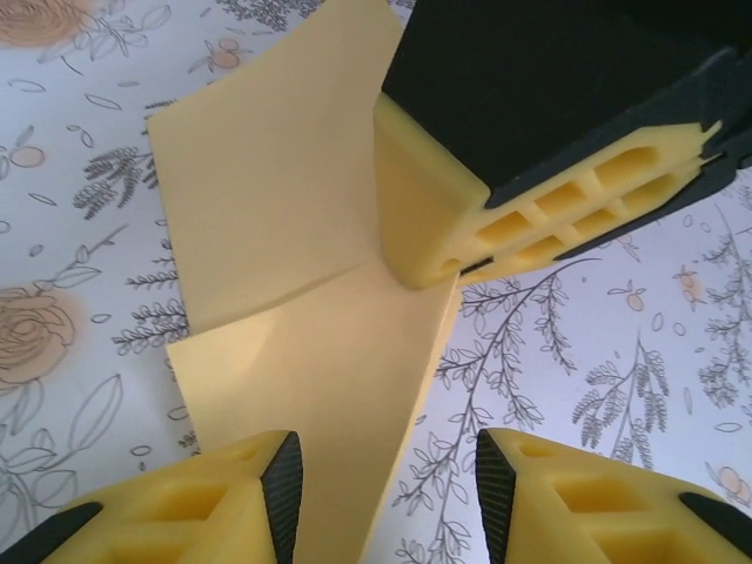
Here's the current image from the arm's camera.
The gap from the gripper tips to the orange rose at 38,331 is around 103 mm.
To line up with the yellow paper at 335,364, the gripper must shift left.
The remaining forward travel before the fingers are even with the yellow paper at 335,364 is 44 mm.
